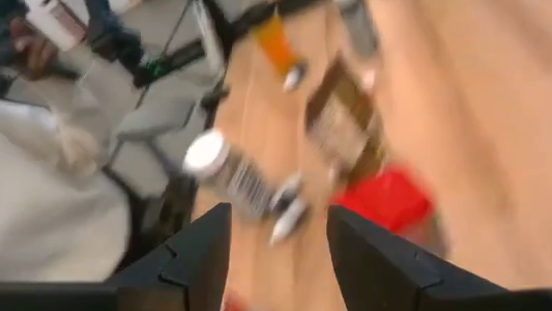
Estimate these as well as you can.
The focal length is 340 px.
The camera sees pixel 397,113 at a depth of 376 millimetres.
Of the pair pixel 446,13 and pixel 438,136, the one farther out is pixel 446,13.
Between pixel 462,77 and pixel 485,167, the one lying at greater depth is pixel 462,77.
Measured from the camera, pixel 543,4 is 368 millimetres away.
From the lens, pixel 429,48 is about 412 millimetres away.
